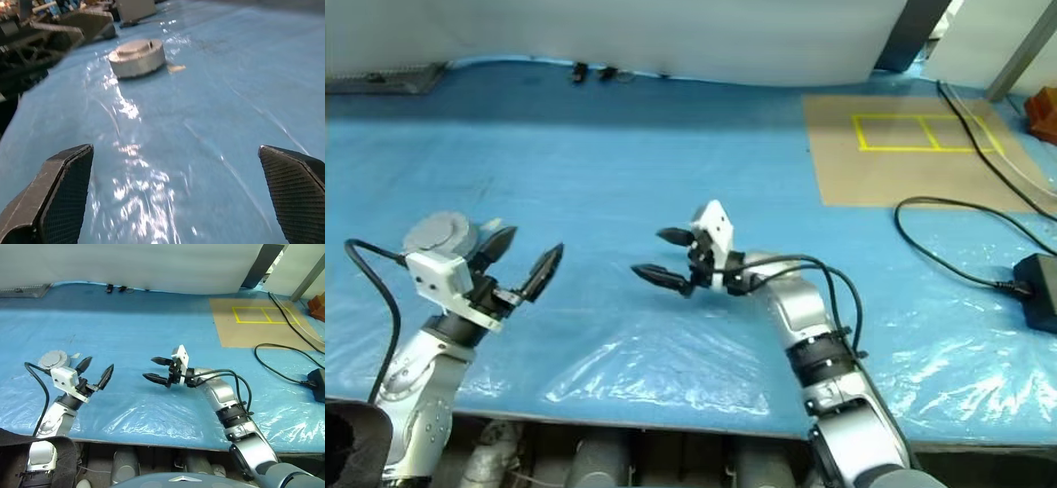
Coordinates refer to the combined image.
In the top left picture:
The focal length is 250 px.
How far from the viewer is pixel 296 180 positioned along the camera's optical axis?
8.0 cm

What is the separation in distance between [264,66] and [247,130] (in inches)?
5.33

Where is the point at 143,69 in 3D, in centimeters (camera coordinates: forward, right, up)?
(39.0, -3.0, 8.2)

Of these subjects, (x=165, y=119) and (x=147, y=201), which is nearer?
(x=147, y=201)

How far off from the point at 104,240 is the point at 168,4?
92.5cm

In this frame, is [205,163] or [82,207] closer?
[82,207]

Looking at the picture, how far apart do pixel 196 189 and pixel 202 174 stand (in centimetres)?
1.5

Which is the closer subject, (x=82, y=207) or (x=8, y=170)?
(x=82, y=207)

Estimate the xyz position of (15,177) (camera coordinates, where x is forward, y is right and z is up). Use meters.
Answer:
(0.250, -0.154, -0.058)

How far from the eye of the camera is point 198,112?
270mm

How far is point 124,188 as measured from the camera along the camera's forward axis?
200mm

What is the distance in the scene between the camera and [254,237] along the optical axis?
5.61 inches

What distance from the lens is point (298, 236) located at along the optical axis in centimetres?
7.8

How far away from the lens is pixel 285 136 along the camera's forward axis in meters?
0.21

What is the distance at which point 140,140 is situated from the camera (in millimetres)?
251

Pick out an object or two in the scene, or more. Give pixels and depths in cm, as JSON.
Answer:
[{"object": "lid", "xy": [136, 48], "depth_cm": 39.1}]

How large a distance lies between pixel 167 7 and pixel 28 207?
3.066 ft

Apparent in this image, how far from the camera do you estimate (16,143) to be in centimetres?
31.4
